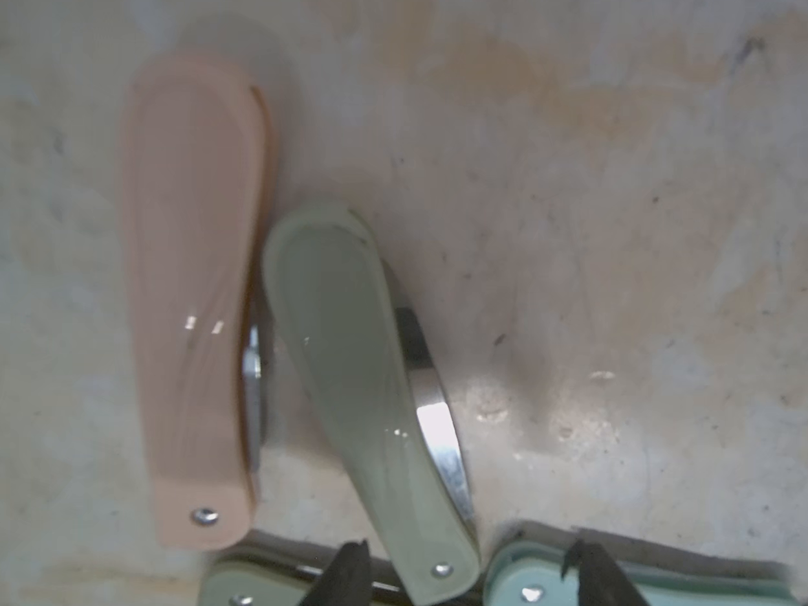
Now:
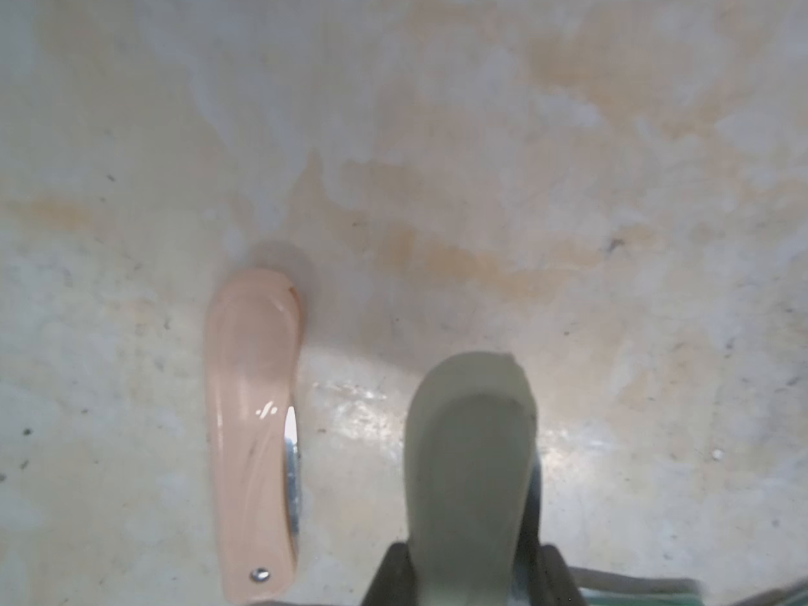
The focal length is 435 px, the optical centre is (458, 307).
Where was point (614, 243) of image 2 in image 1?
[750, 45]
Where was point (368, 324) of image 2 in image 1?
[358, 165]
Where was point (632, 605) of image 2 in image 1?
[699, 589]
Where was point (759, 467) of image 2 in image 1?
out of view
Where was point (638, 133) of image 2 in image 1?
out of view
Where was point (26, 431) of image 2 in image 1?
out of view
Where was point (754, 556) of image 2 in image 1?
out of view
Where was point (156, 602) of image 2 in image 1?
[94, 540]
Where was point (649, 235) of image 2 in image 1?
[807, 34]
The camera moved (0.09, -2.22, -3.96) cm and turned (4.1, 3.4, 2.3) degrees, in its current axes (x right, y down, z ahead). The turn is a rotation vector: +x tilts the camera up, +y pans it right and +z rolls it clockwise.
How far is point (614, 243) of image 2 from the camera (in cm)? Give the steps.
Match in image 1: (750, 45)
Lens distortion: small, but non-square pixels can throw off triangulation
Depth by eye ≈ 12.1 cm
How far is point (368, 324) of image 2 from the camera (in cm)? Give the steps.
Match in image 1: (358, 165)
Lens distortion: small, but non-square pixels can throw off triangulation
Depth by eye ≈ 11.9 cm
